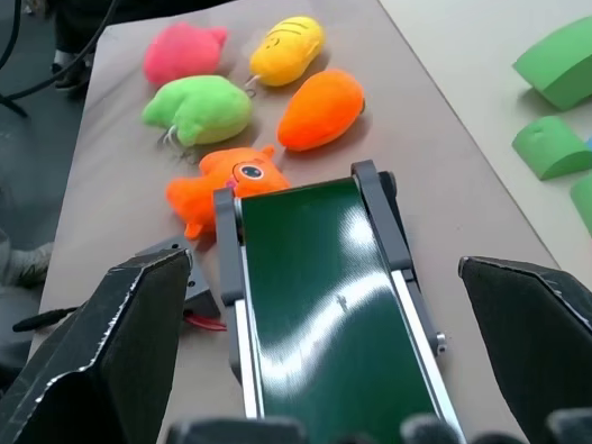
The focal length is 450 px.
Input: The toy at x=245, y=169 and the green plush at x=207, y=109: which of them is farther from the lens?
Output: green plush
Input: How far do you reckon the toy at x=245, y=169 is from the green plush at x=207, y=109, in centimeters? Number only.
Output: 9.5
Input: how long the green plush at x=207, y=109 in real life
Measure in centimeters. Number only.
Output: 10.4
